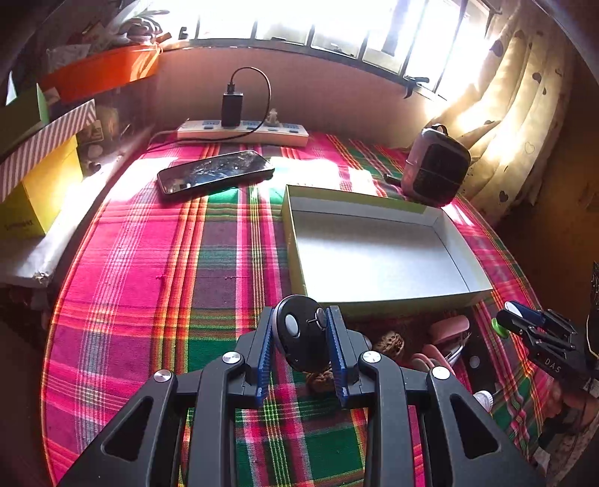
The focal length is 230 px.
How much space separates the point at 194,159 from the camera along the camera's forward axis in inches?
12.70

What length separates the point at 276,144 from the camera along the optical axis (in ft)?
1.33

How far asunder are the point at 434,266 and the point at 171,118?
641 millimetres

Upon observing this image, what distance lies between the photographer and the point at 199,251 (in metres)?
0.21

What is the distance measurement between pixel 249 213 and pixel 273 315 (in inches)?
6.59

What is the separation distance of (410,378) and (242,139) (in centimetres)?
43.6

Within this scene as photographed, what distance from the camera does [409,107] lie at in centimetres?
52.1

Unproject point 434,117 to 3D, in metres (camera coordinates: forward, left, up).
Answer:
(0.495, -0.390, 0.395)

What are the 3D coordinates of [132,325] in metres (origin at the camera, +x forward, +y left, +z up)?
(0.142, 0.132, -0.056)

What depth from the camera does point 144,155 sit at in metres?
0.31

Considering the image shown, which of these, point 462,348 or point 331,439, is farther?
point 462,348

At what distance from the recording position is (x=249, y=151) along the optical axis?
1.117ft

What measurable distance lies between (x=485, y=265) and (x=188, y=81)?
73.0 cm

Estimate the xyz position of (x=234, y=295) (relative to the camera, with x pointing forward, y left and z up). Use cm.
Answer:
(18.4, 5.4, -3.3)

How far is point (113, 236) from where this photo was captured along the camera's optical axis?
0.19m

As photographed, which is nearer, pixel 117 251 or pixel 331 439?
pixel 331 439

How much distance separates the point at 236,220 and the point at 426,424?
240 mm

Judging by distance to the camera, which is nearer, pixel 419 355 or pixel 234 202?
pixel 419 355

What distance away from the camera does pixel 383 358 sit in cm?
7.4

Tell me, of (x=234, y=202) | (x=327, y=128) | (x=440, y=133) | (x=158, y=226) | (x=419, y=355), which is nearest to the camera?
(x=419, y=355)

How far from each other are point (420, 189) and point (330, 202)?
0.20 metres

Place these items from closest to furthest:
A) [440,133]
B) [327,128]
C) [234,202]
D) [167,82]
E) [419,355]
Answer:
[419,355], [234,202], [440,133], [167,82], [327,128]

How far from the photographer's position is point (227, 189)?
0.905 ft
